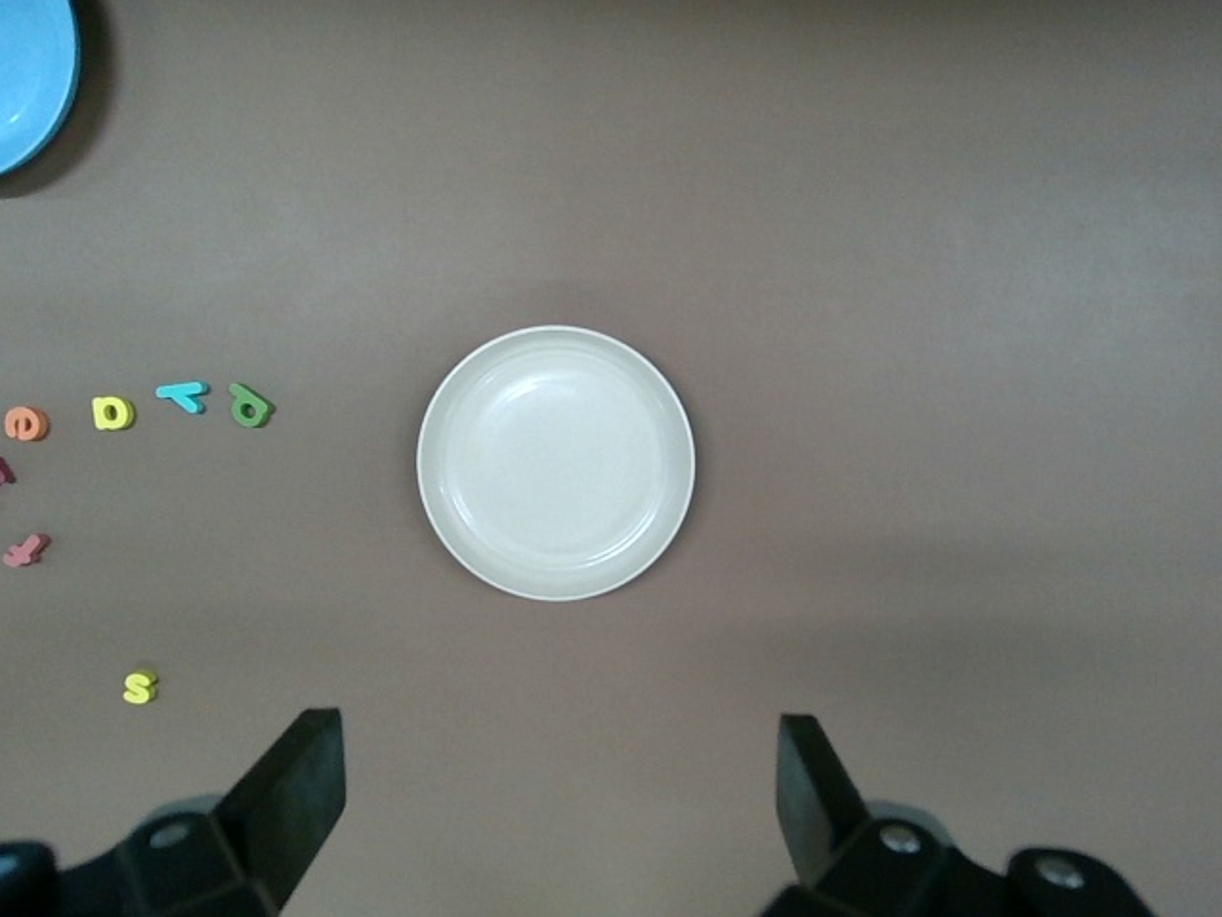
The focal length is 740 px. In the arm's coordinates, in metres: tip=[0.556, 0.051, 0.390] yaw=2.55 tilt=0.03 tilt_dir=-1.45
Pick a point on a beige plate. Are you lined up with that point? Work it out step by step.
Beige plate: at (556, 463)
Spot straight below the gripper: (607, 493)
Error right in the image ≈ -0.038 m
Error up in the image ≈ 0.024 m
Image right, in the arm's axes = (cos(yaw), sin(yaw)) = (cos(2.55), sin(2.55)) = (-0.830, 0.558)
Image up, in the arm's axes = (-sin(yaw), cos(yaw)) = (-0.558, -0.830)
Move = error right × image right + error up × image up = -0.038 × (-0.830, 0.558) + 0.024 × (-0.558, -0.830) = (0.018, -0.041) m
Goal = tip + move = (0.556, 0.051) + (0.018, -0.041) = (0.574, 0.010) m
Length of the move = √(0.018² + (-0.041)²) = 0.045 m
Lined up (within 0.02 m)? 0.045 ≥ 0.02, so no
